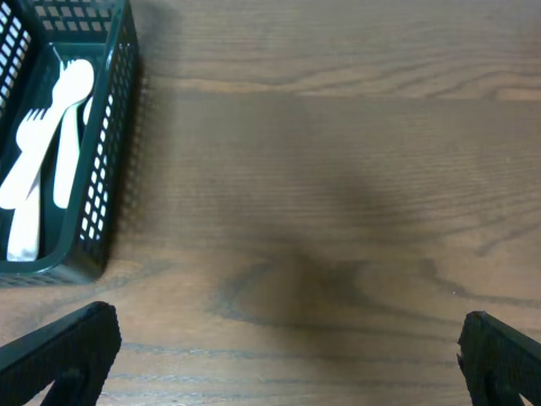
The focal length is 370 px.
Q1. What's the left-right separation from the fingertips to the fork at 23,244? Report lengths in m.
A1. left: 0.203

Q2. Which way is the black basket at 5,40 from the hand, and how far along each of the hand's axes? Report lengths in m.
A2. left: 0.256, then up: 0.068, then forward: 0.284

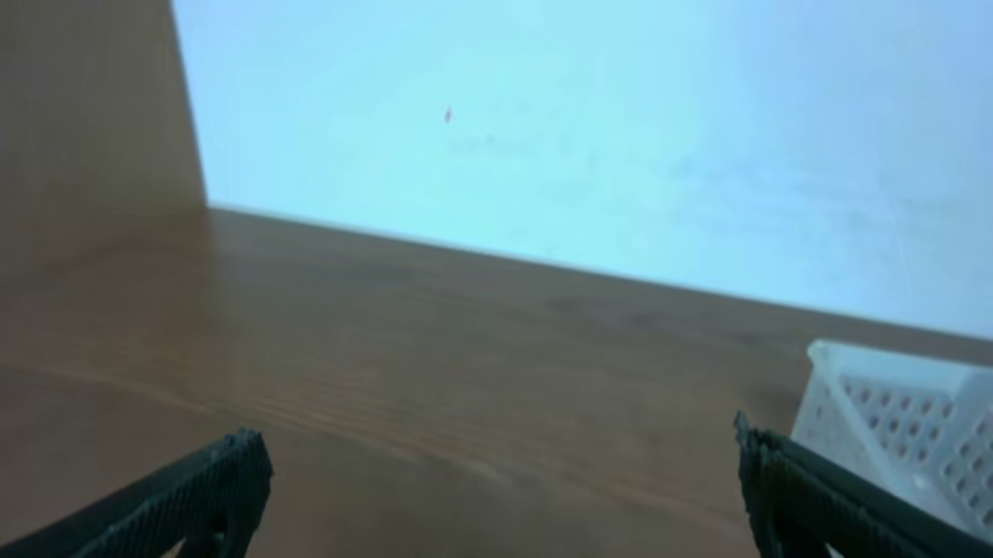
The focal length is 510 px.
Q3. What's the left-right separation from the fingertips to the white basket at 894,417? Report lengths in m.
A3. right: 0.282

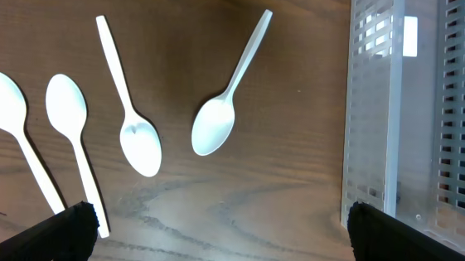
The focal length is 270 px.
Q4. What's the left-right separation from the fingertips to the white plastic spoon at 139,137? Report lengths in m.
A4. left: 0.081

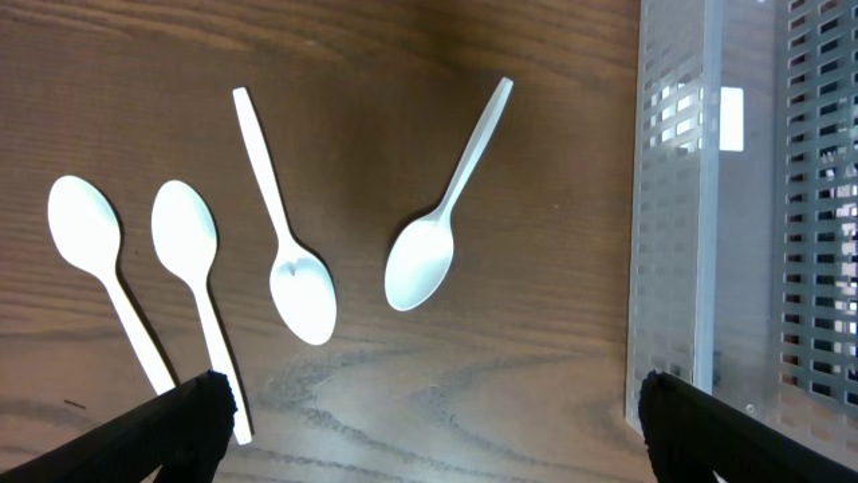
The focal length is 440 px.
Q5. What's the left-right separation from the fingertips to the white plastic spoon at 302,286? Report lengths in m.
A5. left: 0.082

